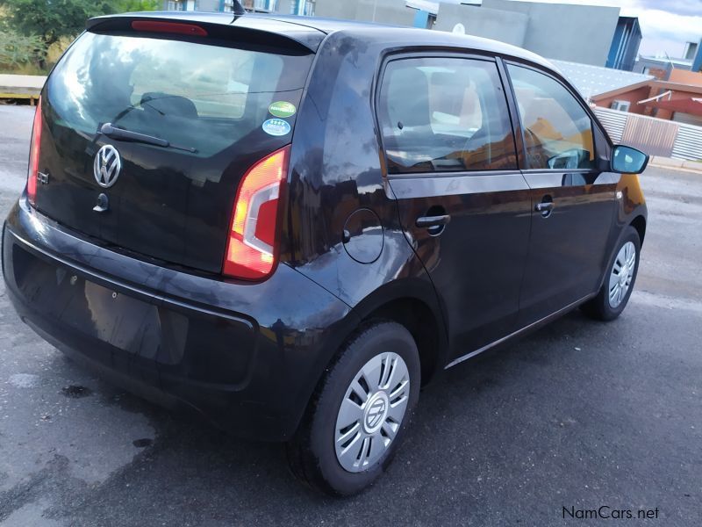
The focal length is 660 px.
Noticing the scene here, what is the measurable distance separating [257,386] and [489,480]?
4.00 feet

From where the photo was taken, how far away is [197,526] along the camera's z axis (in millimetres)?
2340

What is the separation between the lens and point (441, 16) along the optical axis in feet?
176

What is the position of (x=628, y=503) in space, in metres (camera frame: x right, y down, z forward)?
(1.17, 1.01, 2.79)

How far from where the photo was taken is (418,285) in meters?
2.59

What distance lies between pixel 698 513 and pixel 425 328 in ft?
4.53

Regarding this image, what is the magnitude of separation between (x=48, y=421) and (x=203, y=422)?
37.5 inches

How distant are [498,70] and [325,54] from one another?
1.20 metres

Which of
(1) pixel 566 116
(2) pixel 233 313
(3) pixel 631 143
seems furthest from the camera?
(3) pixel 631 143

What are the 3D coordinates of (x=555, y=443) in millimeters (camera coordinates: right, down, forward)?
(985, 867, 3182)

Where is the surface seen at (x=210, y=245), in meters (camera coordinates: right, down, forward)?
(-0.47, -0.06, 2.19)

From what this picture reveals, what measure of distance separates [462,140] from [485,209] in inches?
12.7

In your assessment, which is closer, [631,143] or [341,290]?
[341,290]

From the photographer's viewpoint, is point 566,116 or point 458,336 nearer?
point 458,336

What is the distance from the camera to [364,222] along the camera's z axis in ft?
7.73

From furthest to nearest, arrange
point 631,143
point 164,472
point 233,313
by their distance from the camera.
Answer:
1. point 631,143
2. point 164,472
3. point 233,313

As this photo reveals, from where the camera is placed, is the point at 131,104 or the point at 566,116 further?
the point at 566,116

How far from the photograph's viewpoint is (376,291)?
2354mm

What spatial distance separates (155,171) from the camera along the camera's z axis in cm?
228

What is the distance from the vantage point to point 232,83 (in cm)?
231

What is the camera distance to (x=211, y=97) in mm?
2316

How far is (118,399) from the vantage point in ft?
10.0

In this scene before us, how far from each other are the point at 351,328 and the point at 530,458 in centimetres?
127
